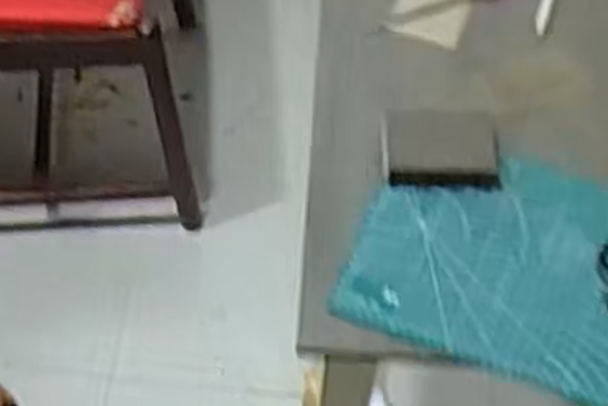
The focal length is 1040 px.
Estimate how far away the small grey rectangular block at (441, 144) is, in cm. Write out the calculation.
Edge pixels: (382, 147), (499, 150)
Physical size ~ 10.6 cm
Apparent size = sqrt((499 - 382)**2 + (150 - 147)**2) = 117 px
Depth = focal length * physical size / apparent size = 1040 * 10.6 / 117 = 94.2 cm
